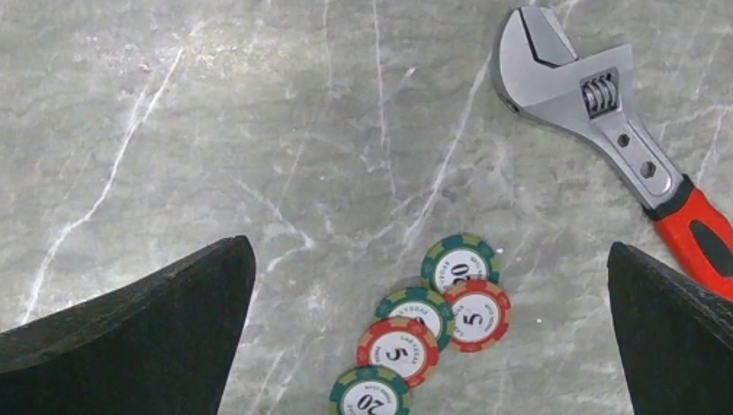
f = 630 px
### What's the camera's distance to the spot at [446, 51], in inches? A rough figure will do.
11 in from the camera.

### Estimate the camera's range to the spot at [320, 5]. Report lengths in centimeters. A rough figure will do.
The spot at [320, 5] sits about 28 cm away.

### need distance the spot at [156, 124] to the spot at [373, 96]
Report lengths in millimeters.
~96 mm

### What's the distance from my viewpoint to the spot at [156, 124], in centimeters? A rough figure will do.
About 29 cm.

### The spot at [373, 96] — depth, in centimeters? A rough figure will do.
29 cm from the camera.

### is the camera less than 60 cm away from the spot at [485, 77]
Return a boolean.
true

